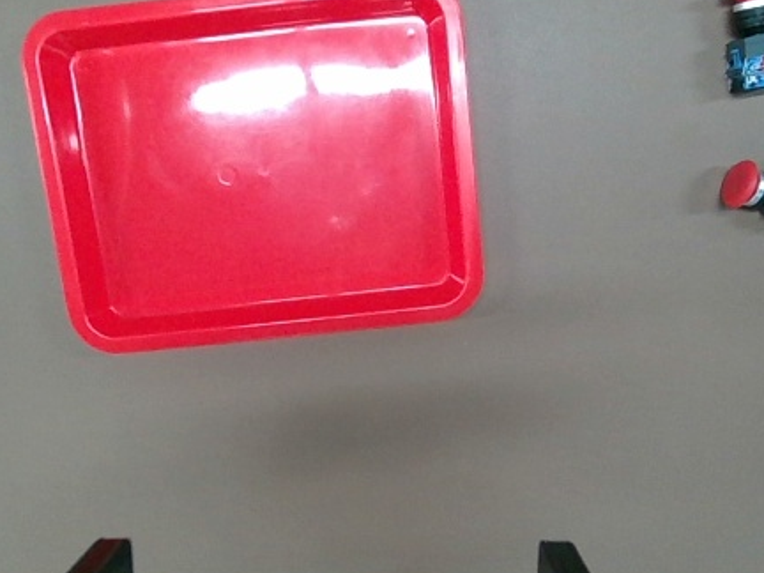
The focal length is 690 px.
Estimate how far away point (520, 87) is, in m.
0.542
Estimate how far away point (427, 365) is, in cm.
58.0
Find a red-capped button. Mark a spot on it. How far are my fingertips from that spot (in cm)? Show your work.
Where the fingertips would meet: at (337, 555), depth ≈ 16.4 cm
Red-capped button: at (741, 181), depth ≈ 53.4 cm
Forward = object depth - fingertip depth = 53.4 - 16.4 = 37.0 cm
Right of the fingertips ≈ 29.4 cm
Down from the fingertips ≈ -15.2 cm
Distance = sqrt(forward^2 + right^2 + down^2) = sqrt(37.0^2 + 29.4^2 + (-15.2)^2) = 49.6 cm
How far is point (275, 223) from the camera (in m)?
0.559
